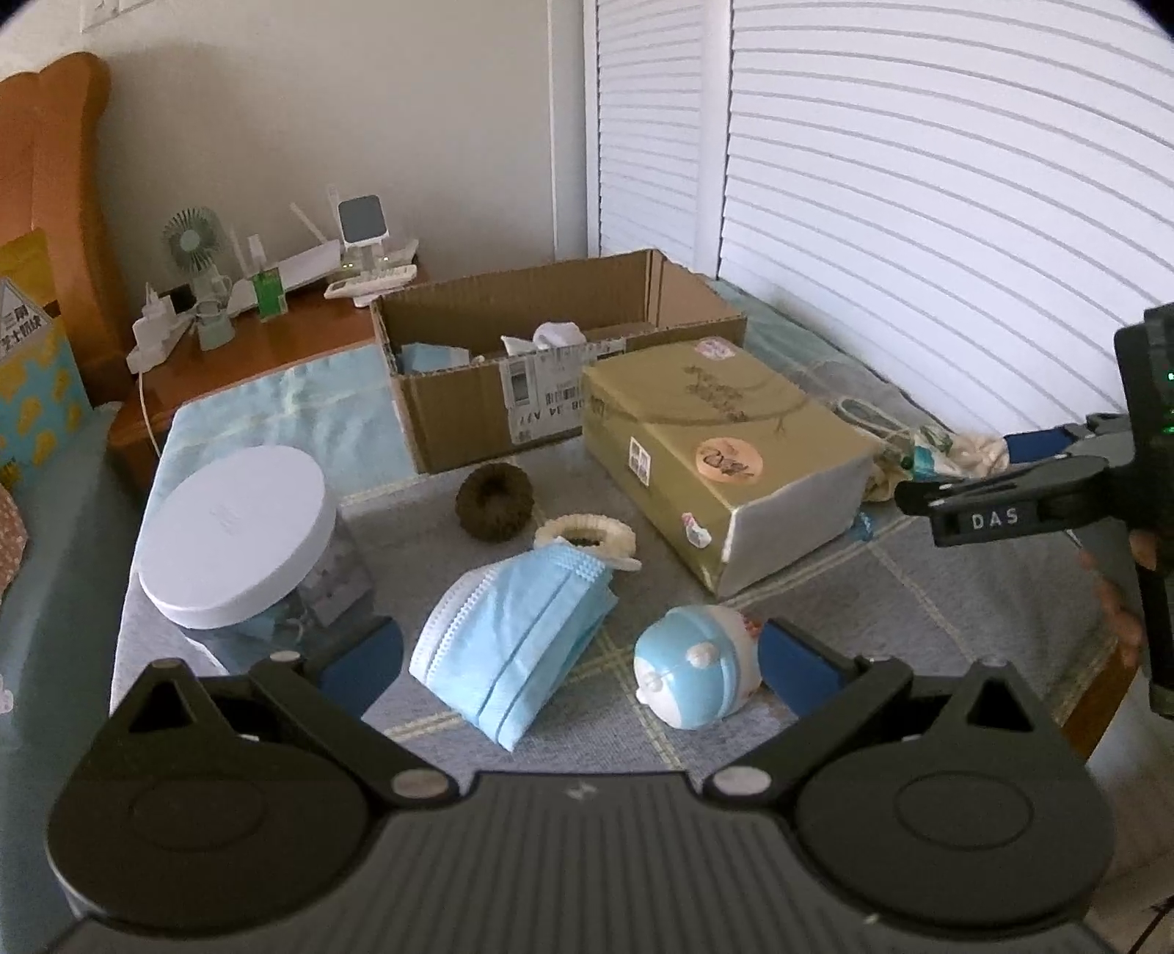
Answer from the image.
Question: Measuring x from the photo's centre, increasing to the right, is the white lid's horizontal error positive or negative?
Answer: Negative.

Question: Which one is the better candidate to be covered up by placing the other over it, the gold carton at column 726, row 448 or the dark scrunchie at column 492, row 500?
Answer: The dark scrunchie.

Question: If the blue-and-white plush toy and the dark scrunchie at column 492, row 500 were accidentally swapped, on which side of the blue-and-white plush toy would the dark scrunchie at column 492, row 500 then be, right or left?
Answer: Right.

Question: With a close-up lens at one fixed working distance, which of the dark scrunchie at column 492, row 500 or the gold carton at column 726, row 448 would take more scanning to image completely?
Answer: The gold carton.

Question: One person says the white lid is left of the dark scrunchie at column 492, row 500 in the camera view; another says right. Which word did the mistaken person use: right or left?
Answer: Right.

